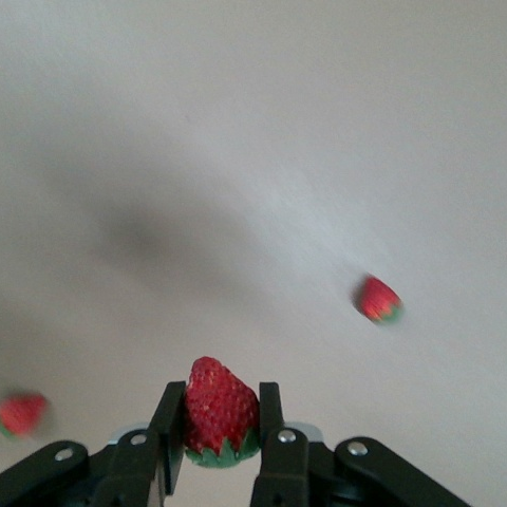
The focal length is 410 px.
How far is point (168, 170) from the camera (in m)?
0.329
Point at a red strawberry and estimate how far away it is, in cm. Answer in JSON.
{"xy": [377, 301], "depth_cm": 33.1}
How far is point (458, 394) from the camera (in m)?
0.357
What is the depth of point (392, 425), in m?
0.360
